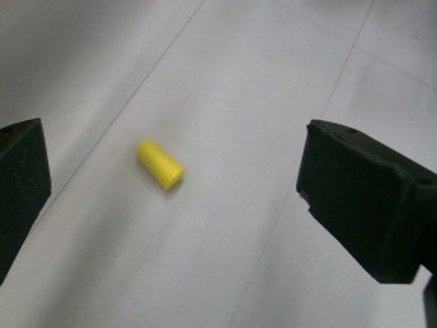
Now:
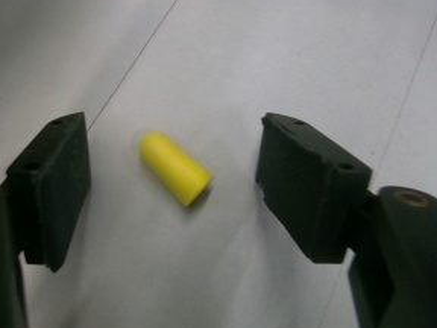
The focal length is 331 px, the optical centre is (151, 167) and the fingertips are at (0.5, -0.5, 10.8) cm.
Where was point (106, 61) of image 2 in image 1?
[114, 93]
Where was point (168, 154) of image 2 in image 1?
[154, 154]
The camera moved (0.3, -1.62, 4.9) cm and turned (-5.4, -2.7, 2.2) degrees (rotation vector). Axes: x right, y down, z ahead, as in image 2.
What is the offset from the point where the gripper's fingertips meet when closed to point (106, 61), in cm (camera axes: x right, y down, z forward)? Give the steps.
In image 1: (114, 93)
Lens distortion: small
Corrected for the turn = (114, 93) rotated by (5.4, 2.7, -2.2) degrees = (126, 61)
Shift in x = 126 - 106 = 20 px
Pixels from centre = 126 - 151 = -25 px
Depth = (focal length · move right - pixels from centre · move ahead) / shift = (331 · 0.3 - (-25) · 4.9) / 20 = (99.3 - (-122.5)) / 20 = 221.8 / 20 = 11.1 cm
Right of the camera = (x - centre x) · depth / focal length = (106 - 151) · 11.1 / 331 = -1.5 cm
Down from the camera = (y - centre y) · depth / focal length = (61 - 167) · 11.1 / 331 = -3.6 cm
From the fingertips = (right, down, depth) - fingertips = (-1.5, -3.6, 11.1) - (0.5, -0.5, 10.8) = (-2.0, -3.1, 0.3) cm
Would the fingertips close on that exact spot? no
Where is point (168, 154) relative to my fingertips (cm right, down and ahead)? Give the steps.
In image 1: (154, 154)
Lens distortion: small
Corrected for the turn = (154, 154) rotated by (5.4, 2.7, -2.2) degrees = (169, 122)
Shift in y = 122 - 154 = -32 px
Pixels from centre = 122 - 167 = -45 px
Depth = (focal length · move down - pixels from centre · move ahead) / shift = (331 · (-1.62) - (-45) · 4.9) / (-32) = (-536.22 - (-220.5)) / (-32) = -315.72 / (-32) = 9.9 cm
Right of the camera = (x - centre x) · depth / focal length = (168 - 151) · 9.9 / 331 = 0.5 cm
Down from the camera = (y - centre y) · depth / focal length = (154 - 167) · 9.9 / 331 = -0.4 cm
From the fingertips = (right, down, depth) - fingertips = (0.5, -0.4, 9.9) - (0.5, -0.5, 10.8) = (0.0, 0.1, -0.9) cm
Would the fingertips close on that exact spot? yes
